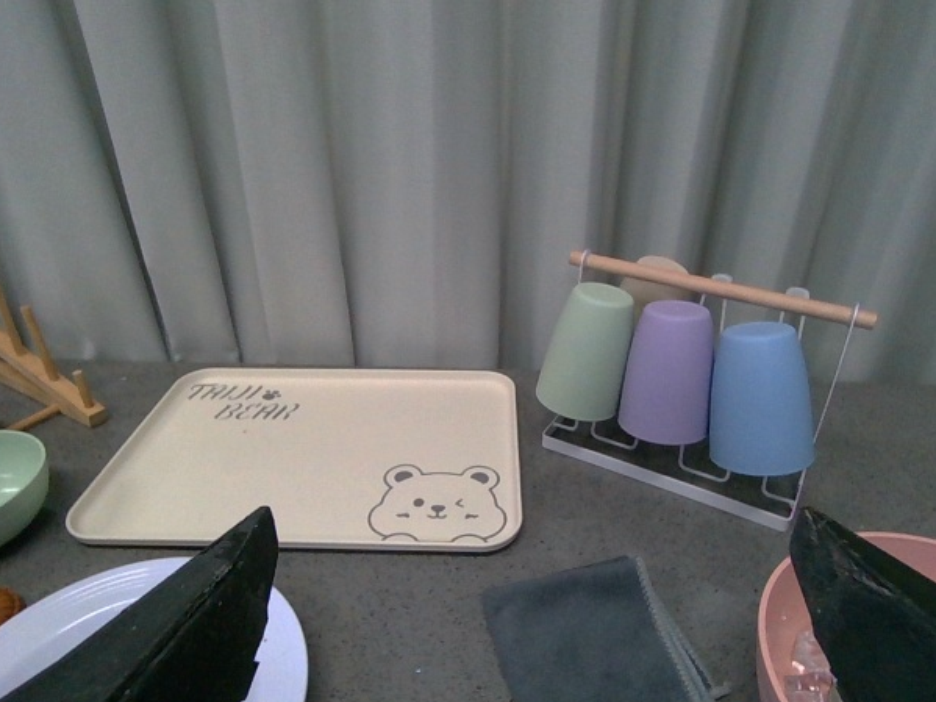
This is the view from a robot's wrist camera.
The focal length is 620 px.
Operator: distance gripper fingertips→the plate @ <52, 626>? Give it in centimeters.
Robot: Looks like 43.5 cm.
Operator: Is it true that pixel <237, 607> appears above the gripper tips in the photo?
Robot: No.
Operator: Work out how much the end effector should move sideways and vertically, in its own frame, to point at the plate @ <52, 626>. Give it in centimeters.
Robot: Move the gripper 28.3 cm left and 27.0 cm down.
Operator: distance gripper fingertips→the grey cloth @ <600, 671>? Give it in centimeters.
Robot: Looks like 34.1 cm.
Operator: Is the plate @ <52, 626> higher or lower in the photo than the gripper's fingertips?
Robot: The plate @ <52, 626> is lower in the photo.
